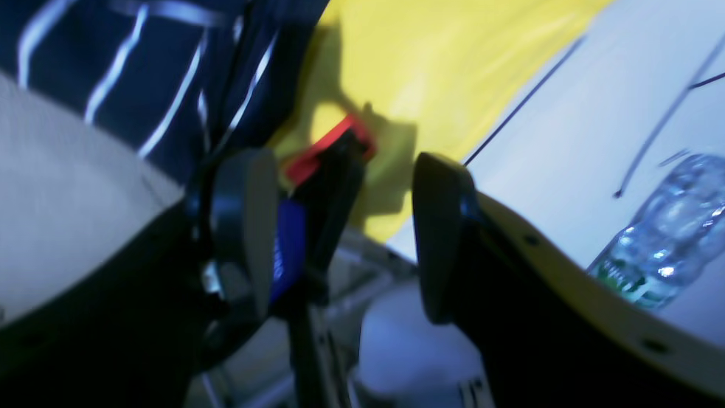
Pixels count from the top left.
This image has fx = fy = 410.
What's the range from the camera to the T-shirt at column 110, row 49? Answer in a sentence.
That's 17.1 cm.
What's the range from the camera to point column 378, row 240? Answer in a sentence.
That's 30.2 cm.
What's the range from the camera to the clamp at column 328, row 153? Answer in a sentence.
That's 23.3 cm.
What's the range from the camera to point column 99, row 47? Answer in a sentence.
That's 16.9 cm.
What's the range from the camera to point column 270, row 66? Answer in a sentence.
That's 19.3 cm.
